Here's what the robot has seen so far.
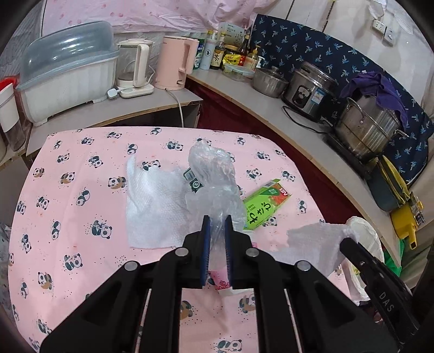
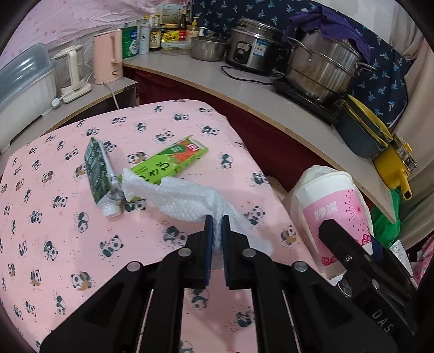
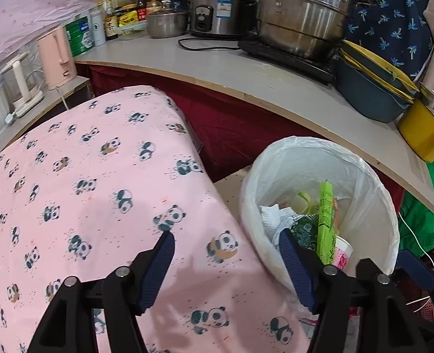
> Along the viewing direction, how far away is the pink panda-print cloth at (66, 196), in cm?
21.8 cm
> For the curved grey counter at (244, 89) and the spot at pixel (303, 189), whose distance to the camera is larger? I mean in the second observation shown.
The curved grey counter at (244, 89)
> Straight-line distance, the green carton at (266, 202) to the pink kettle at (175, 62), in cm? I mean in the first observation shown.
62.5 cm
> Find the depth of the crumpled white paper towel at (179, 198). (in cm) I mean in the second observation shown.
13.4 cm
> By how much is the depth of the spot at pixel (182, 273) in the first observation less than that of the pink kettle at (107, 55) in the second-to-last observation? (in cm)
36.9 cm
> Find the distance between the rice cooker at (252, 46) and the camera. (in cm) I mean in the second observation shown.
53.9 cm
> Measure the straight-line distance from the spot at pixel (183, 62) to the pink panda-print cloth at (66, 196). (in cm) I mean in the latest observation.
39.8 cm
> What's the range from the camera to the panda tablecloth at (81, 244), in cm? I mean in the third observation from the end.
17.0 cm
